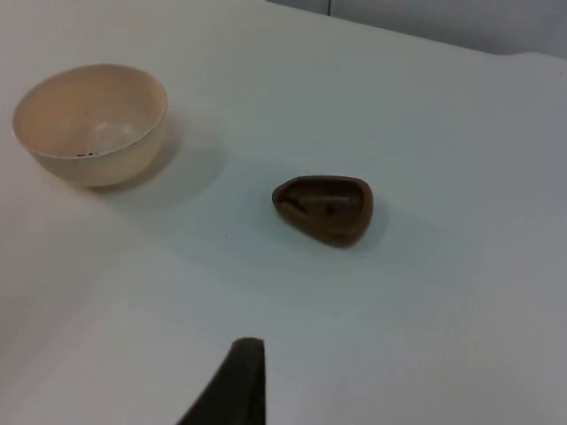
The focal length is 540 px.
The cup is approximately nine centimetres in width.
The distance from the camera to the cup is forty-eight centimetres.
The bowl located at [89, 141] lies at a distance from the cup located at [323, 226] of about twenty-eight centimetres.
The estimated depth of the bowl from the camera is fifty-nine centimetres.
